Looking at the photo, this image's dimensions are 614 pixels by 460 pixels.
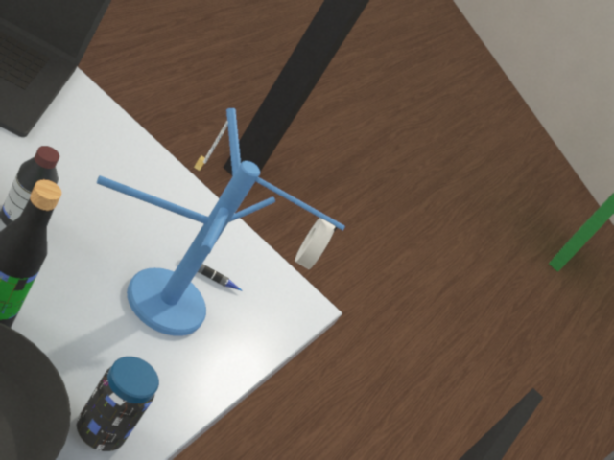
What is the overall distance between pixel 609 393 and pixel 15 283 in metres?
2.524

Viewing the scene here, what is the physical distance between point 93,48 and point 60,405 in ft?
7.227

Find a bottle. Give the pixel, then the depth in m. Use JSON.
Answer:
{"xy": [25, 249], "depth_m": 1.123}

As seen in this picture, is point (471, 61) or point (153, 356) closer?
point (153, 356)

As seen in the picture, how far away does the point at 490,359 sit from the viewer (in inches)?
120.30

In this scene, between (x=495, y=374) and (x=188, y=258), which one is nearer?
(x=188, y=258)

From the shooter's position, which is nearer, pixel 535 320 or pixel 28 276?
pixel 28 276

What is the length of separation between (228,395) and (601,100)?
329.8 centimetres

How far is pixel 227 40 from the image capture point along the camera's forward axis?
142.83 inches

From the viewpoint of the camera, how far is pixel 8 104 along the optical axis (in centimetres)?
151.3

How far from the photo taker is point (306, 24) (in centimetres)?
403.6

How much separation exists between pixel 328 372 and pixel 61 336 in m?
1.456

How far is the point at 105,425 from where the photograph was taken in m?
1.142

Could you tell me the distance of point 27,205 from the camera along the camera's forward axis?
1.105 metres

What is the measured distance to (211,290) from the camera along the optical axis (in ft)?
4.810

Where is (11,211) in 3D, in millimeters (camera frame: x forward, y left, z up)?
(1339, 396, 25)

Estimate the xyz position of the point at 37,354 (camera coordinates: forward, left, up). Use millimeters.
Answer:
(1177, 316, -146)

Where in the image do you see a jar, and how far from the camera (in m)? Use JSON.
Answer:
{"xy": [117, 403], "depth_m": 1.118}

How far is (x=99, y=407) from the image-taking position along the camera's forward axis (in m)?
1.135
